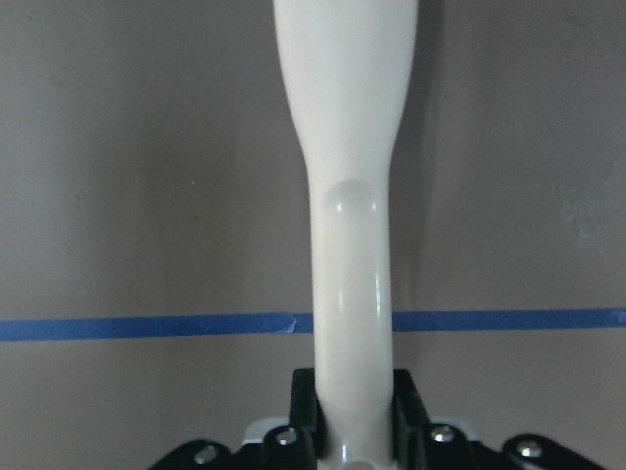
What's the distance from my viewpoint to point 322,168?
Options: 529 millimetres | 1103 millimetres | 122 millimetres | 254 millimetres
122 millimetres

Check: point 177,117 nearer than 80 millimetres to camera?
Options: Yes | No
No

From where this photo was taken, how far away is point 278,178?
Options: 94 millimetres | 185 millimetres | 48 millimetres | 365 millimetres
185 millimetres

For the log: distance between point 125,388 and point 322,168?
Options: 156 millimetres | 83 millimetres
156 millimetres

